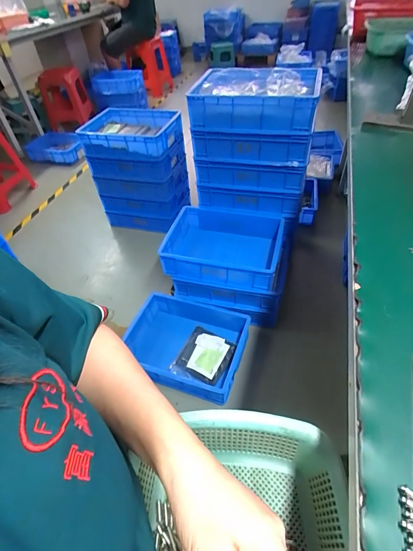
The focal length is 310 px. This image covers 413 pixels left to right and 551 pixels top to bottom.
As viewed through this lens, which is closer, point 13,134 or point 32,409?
point 32,409

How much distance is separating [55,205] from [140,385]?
2.00 metres

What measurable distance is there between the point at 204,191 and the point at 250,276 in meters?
0.40

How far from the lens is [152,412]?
0.25 m

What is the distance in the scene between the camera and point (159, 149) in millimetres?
1328

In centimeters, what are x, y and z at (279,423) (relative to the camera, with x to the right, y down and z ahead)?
(7.9, 16.1, 33.9)

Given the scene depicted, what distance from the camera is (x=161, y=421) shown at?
0.806 ft

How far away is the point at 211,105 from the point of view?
943mm

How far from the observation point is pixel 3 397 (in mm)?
167

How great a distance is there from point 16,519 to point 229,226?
3.823 ft

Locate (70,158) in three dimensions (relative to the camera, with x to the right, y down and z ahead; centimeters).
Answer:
(-95.7, -82.3, 219.7)

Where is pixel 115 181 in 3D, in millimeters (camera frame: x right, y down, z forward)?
(-435, -446, 1485)

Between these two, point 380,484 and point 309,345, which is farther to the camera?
point 309,345

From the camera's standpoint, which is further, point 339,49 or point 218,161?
point 339,49

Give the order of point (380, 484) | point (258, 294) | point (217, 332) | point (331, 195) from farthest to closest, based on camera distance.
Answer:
1. point (331, 195)
2. point (217, 332)
3. point (258, 294)
4. point (380, 484)

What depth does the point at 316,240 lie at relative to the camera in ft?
4.88

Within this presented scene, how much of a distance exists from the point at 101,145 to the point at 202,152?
1.773 feet

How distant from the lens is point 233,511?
0.639 feet

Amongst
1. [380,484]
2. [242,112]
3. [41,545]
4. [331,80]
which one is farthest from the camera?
[331,80]

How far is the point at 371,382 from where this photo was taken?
280 mm

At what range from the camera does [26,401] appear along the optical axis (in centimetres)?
17.4

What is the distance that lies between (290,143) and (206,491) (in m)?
0.97

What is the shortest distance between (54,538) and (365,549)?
19.5 cm
